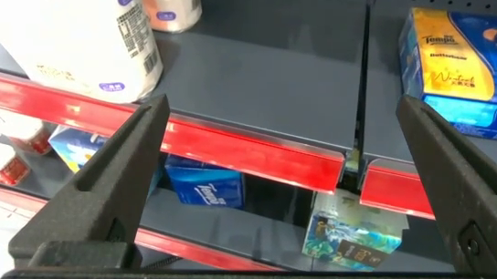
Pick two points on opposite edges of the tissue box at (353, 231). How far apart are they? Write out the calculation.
Physical size ~ 13.7 cm
Edges: (310, 218), (398, 245)
Apparent size = sqrt((398 - 310)**2 + (245 - 218)**2) = 92 px
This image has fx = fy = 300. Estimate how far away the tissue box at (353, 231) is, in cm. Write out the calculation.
Distance = focal length * physical size / apparent size = 300 * 13.7 / 92 = 44.7 cm
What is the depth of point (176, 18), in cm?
39.0
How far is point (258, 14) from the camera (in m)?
0.44
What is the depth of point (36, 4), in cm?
22.2
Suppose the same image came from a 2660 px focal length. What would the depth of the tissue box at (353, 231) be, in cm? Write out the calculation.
Distance = focal length * physical size / apparent size = 2660 * 13.7 / 92 = 396.1 cm
